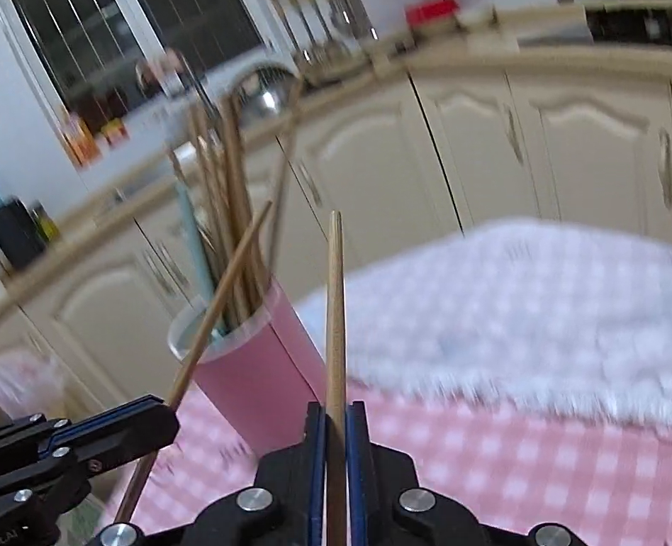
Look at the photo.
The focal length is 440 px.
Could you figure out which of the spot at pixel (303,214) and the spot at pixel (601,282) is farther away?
the spot at pixel (303,214)
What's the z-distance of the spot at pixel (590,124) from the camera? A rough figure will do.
69 centimetres
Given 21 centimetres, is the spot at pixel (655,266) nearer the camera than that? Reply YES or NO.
NO
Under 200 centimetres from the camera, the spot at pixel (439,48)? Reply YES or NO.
YES
